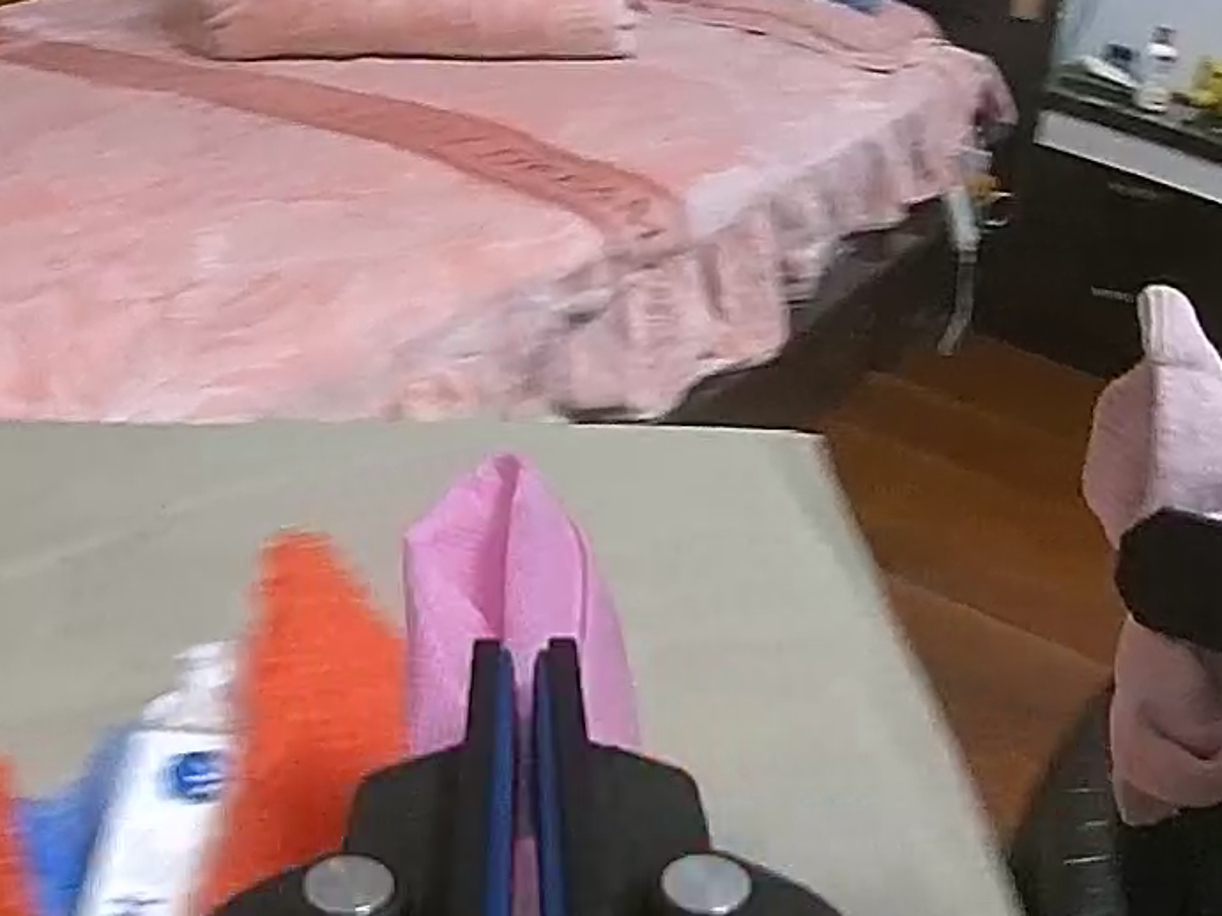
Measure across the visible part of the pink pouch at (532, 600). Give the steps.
Physical span ≈ 2.9 cm
Edges: (404, 604), (609, 598)
Span in the image = sqrt((609 - 404)^2 + (604 - 598)^2) = 205 px
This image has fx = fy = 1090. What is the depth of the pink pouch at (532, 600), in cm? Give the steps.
Depth = focal length * physical span / span in the image = 1090 * 2.9 / 205 = 15.4 cm
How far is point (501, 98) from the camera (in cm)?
124.1
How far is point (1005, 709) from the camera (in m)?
1.039
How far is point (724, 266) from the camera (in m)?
1.098
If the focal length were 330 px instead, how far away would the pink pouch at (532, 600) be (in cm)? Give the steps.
Depth = focal length * physical span / span in the image = 330 * 2.9 / 205 = 4.7 cm
